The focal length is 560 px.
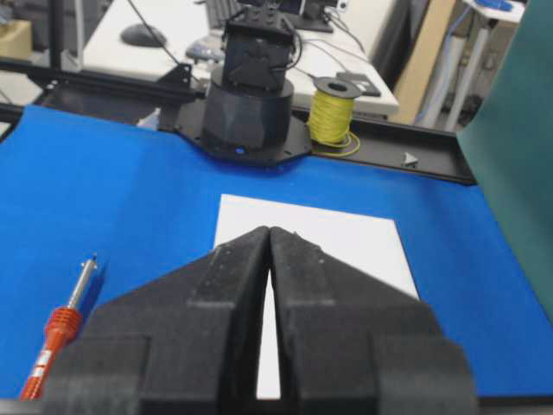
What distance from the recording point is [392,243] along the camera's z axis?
0.68 metres

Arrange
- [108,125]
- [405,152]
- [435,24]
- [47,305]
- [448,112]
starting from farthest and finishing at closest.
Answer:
[448,112], [435,24], [405,152], [108,125], [47,305]

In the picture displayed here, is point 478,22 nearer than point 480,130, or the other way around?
point 480,130

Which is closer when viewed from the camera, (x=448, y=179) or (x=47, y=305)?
(x=47, y=305)

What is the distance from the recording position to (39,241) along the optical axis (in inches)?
22.21

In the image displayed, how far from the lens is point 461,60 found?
2.59 m

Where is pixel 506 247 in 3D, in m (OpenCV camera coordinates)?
(0.302, 0.042, 0.725)

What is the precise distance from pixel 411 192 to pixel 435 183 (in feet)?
0.20

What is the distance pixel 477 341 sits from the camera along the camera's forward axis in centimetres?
56.1

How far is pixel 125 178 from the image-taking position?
692 mm

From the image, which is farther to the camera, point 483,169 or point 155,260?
point 483,169

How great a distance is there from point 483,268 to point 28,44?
2.27m

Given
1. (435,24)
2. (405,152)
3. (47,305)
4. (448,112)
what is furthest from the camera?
(448,112)

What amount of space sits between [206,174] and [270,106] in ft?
0.40

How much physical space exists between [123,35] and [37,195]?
2.131 feet

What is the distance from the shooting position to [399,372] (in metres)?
0.07

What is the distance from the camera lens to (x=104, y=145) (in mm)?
752

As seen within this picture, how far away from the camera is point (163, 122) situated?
85.0 centimetres

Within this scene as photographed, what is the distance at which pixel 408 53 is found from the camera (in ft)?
7.37

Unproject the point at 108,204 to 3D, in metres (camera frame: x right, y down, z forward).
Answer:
(-0.187, -0.012, 0.640)

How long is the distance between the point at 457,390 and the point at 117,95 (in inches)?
36.15

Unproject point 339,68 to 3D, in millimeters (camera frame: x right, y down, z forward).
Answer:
(151, -335, 1281)

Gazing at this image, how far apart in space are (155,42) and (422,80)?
1566mm
